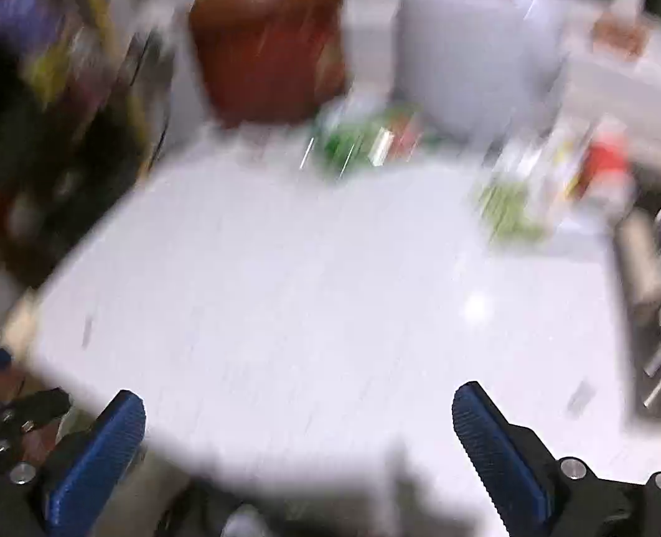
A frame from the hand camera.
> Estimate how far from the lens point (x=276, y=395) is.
22.5 cm
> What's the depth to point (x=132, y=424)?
9.2 cm
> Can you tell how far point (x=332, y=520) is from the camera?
17.0 cm
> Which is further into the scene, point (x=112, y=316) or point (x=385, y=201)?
point (x=385, y=201)
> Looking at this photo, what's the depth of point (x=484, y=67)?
31.8 cm
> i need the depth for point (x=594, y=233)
29.6 cm
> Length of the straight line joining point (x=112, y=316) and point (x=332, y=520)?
23.2 cm
